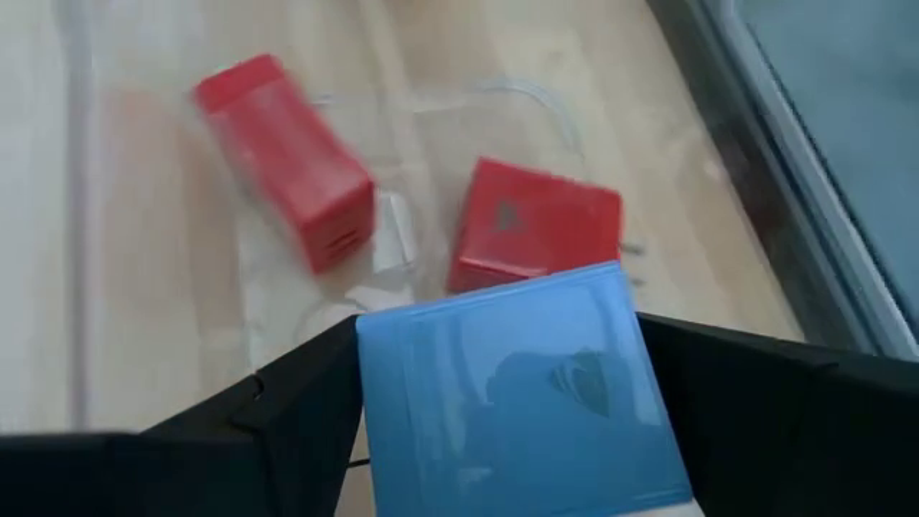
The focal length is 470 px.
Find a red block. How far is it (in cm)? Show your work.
Position in the image: (279, 141)
Opposite edges: (228, 69), (358, 246)
Size in the image = √((358 − 228)² + (246 − 69)²) = 220 px
Real size ≈ 6.8 cm
Distance from the camera = focal length × real size ÷ size in the image = 470 × 6.8 ÷ 220 = 14.5 cm
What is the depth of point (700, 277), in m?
0.20
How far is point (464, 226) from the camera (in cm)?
16.5
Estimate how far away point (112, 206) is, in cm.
16.6
